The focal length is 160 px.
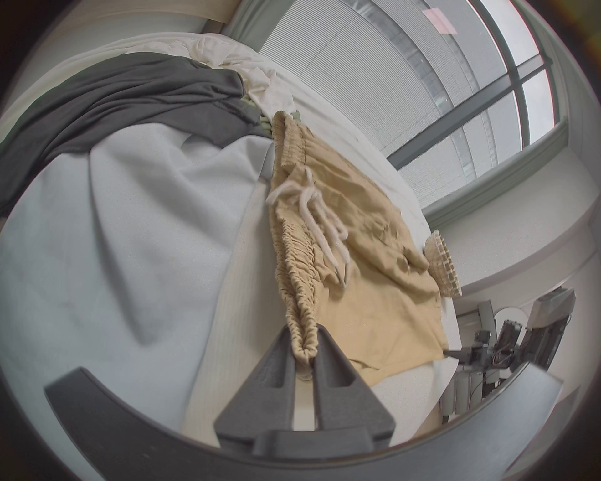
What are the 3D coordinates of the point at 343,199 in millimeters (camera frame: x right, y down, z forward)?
(51, -48, 181)

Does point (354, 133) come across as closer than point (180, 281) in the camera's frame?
No

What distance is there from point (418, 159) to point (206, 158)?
1.62 meters

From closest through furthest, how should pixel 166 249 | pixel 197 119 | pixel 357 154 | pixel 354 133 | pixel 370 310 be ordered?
pixel 166 249, pixel 197 119, pixel 370 310, pixel 357 154, pixel 354 133

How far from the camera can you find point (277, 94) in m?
0.23

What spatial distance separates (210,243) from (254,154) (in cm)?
9.7

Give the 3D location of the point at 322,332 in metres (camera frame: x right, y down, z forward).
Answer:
(0.011, 0.045, 0.073)

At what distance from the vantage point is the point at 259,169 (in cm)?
15.6

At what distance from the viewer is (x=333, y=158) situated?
19.5 cm

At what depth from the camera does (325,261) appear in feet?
0.40

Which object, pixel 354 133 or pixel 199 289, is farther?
pixel 354 133

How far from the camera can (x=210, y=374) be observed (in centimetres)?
7.5

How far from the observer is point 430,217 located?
1495mm

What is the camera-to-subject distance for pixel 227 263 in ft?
0.37

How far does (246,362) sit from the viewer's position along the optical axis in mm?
92

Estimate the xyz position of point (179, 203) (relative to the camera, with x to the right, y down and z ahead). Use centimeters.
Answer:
(-7.8, -2.4, 8.9)

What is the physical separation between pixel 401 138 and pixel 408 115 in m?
0.21

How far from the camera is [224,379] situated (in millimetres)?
78

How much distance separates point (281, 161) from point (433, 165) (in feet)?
5.53

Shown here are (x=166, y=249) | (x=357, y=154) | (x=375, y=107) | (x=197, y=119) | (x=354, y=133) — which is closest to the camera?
(x=166, y=249)

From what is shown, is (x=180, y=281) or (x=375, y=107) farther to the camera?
(x=375, y=107)

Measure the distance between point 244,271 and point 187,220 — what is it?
5.6 centimetres

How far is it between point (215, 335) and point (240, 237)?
78 millimetres
